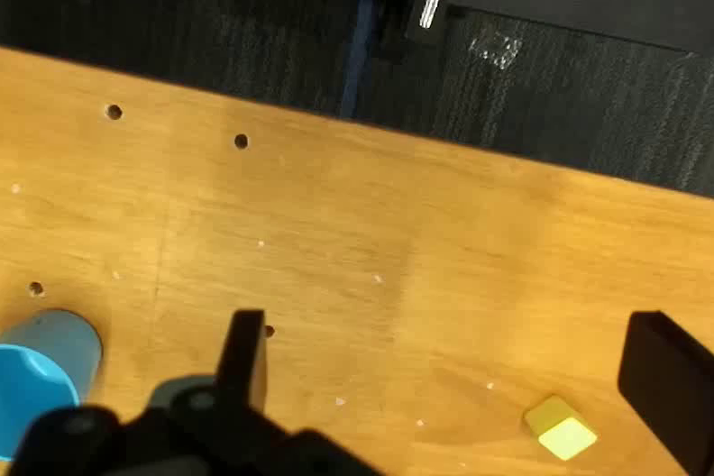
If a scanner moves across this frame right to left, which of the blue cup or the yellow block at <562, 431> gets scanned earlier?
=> the yellow block
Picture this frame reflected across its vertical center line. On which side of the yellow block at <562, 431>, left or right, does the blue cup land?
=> right
